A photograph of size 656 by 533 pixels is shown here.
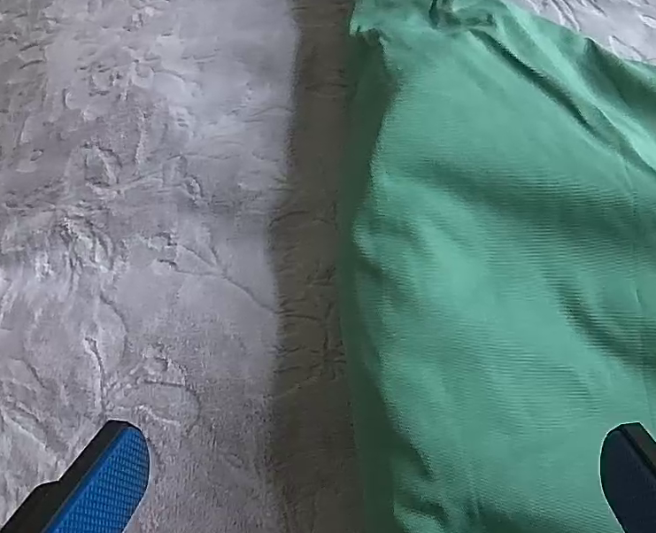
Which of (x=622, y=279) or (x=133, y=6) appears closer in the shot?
(x=622, y=279)

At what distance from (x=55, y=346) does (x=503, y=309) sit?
0.23 metres

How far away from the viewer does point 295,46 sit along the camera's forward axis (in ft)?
0.99

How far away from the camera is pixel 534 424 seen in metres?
0.19

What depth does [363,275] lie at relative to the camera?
0.22m

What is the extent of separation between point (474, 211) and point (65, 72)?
277 millimetres

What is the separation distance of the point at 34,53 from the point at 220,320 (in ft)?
0.81

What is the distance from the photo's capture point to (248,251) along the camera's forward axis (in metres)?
0.27

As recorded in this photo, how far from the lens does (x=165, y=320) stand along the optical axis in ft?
0.86

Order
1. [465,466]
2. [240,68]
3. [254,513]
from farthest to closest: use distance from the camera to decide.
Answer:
[240,68] → [254,513] → [465,466]

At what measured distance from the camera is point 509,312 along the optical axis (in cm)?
20.4

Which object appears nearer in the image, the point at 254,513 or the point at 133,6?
the point at 254,513

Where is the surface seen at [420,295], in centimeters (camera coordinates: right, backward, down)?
(3.6, -21.0, 1.1)

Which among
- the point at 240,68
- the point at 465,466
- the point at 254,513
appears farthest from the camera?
the point at 240,68

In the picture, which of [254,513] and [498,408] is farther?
[254,513]

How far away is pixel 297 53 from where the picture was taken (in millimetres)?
300

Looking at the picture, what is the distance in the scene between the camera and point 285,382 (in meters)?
0.25

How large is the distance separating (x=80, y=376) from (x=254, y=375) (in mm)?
97

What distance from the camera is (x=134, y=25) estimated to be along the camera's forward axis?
31.9 centimetres

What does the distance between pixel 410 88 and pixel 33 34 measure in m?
0.29

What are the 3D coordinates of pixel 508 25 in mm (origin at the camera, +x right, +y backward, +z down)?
(87, -240, -119)

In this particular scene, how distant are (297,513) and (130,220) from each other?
0.564 ft

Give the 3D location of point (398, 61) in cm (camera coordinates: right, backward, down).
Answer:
(3.2, -24.0, -9.5)
